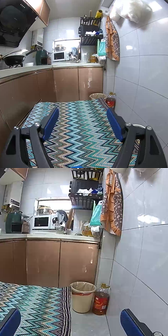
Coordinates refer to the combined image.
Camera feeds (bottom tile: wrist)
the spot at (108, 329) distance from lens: 93.8 centimetres.
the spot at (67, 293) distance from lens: 62.0 centimetres.
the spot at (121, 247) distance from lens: 101.2 centimetres.
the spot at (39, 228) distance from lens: 191.4 centimetres.
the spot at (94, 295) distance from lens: 120.7 centimetres.
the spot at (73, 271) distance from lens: 145.1 centimetres.
